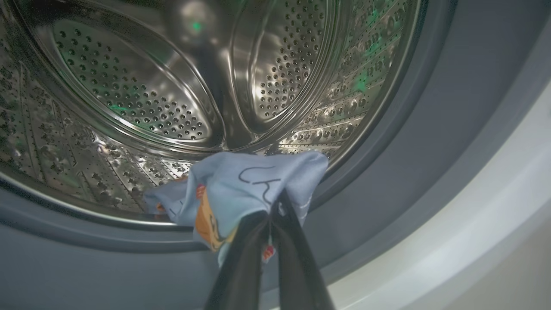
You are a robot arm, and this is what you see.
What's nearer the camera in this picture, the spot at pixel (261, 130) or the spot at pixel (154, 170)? The spot at pixel (154, 170).
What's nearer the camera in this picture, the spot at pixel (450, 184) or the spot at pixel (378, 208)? The spot at pixel (450, 184).
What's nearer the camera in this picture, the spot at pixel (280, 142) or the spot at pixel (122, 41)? The spot at pixel (122, 41).
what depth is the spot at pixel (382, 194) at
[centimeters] Approx. 14.8 centimeters.
